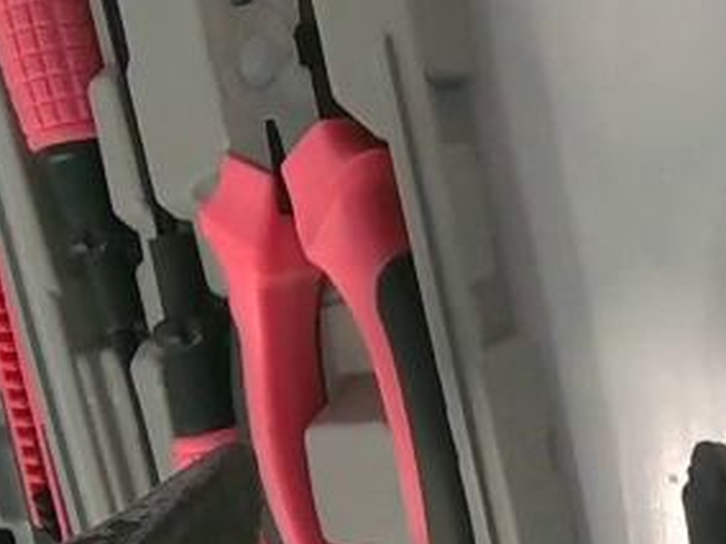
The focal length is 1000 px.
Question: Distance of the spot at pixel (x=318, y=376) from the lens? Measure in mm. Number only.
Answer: 196

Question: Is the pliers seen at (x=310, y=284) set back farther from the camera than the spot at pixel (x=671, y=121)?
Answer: yes

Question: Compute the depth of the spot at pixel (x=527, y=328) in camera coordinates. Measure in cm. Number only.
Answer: 17.8

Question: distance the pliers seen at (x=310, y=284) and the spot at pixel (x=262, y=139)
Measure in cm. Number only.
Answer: 2.8

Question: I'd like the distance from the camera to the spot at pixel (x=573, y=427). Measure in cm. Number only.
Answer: 17.4

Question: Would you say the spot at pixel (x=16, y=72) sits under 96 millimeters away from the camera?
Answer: no

